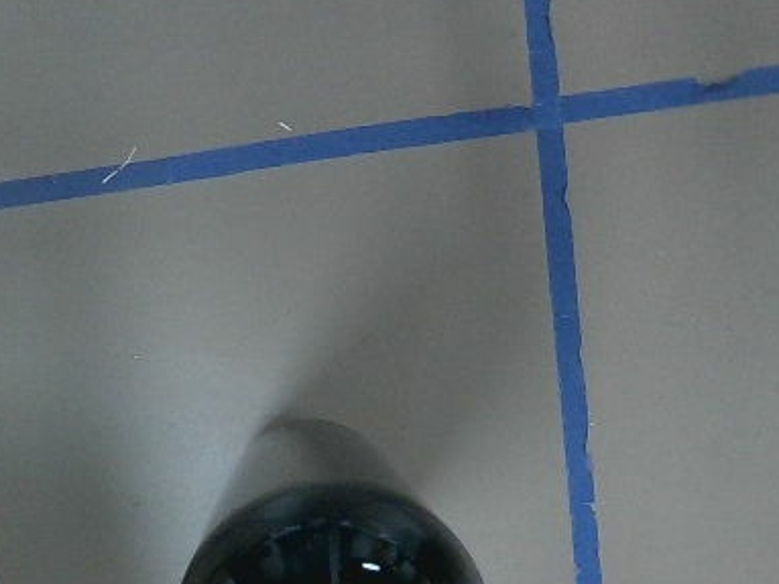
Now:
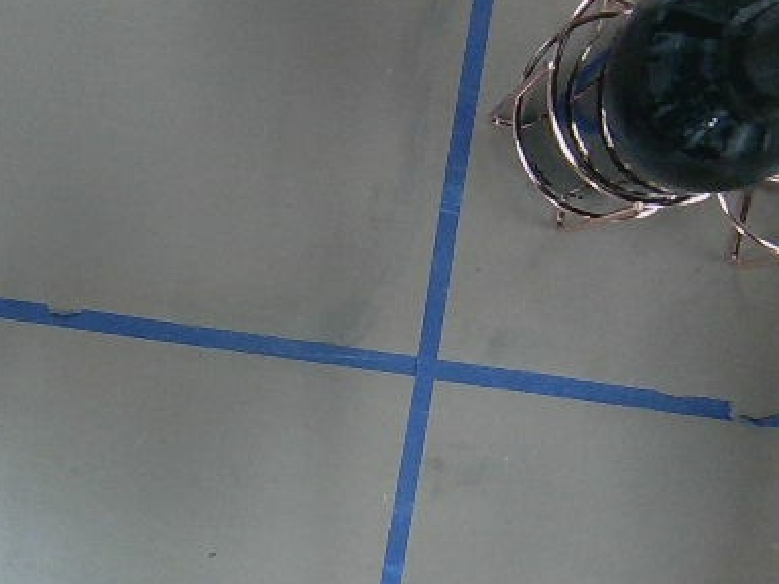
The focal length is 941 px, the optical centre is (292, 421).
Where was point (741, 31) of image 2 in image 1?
out of view
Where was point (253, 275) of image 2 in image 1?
out of view
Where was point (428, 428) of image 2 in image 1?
out of view
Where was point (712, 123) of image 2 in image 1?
out of view
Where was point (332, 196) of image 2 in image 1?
out of view
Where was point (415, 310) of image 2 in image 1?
out of view
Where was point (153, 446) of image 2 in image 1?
out of view
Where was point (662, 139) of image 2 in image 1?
out of view
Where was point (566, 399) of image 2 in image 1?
out of view
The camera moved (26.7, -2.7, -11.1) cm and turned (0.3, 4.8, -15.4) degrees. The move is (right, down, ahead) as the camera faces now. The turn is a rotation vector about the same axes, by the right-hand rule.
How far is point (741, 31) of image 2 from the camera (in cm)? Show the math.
Match in image 1: out of view, so can't triangulate
Estimated depth ≈ 26.4 cm
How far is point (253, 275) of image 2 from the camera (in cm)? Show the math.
Match in image 1: out of view, so can't triangulate
Estimated depth ≈ 46.3 cm
